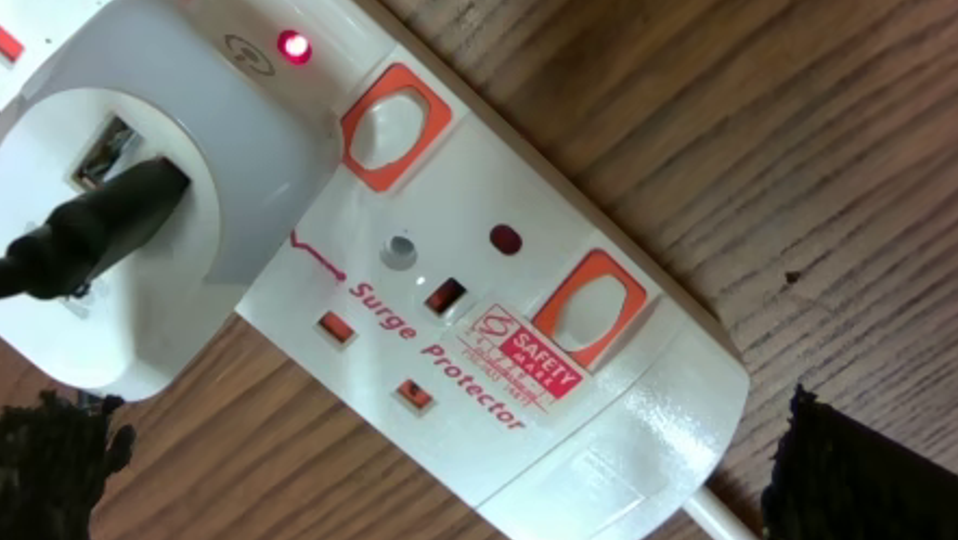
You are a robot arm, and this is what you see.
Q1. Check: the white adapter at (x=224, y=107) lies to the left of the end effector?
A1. Yes

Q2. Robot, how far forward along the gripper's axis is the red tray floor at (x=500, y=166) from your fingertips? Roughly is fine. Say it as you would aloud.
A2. Not found

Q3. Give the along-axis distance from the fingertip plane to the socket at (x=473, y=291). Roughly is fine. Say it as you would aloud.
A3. Five centimetres

